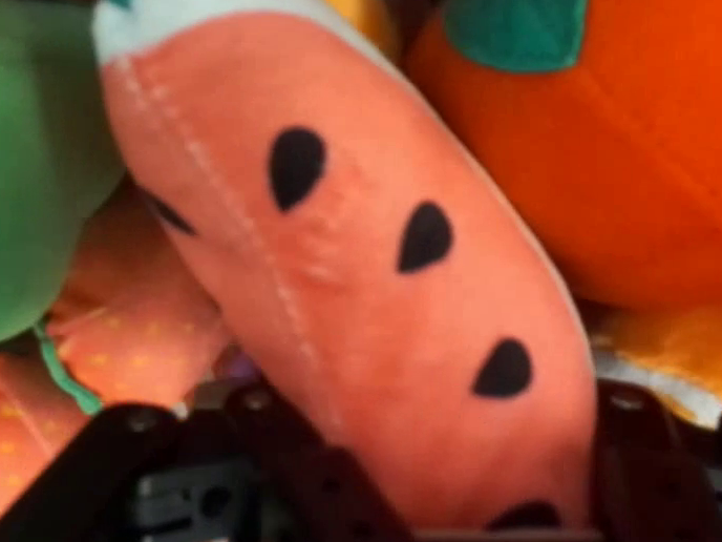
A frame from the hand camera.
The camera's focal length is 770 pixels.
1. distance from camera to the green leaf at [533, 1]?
115 millimeters
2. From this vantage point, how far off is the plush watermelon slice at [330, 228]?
106 millimeters
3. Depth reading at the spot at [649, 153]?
115 millimeters
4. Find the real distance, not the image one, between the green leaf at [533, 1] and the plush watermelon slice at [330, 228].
45 millimeters
